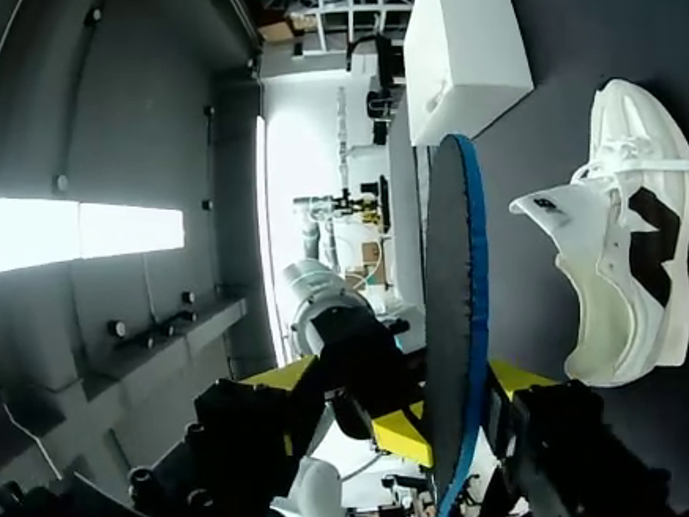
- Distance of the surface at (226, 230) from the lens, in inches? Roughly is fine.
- Roughly 191 in.
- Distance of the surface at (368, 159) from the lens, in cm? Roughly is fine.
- It's about 410 cm away.
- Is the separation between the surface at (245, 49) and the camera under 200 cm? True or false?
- false
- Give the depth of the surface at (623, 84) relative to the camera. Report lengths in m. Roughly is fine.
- Approximately 0.18 m.
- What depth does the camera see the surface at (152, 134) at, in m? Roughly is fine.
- Estimated at 3.20 m.
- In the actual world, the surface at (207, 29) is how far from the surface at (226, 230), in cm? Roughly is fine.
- My estimate is 293 cm.
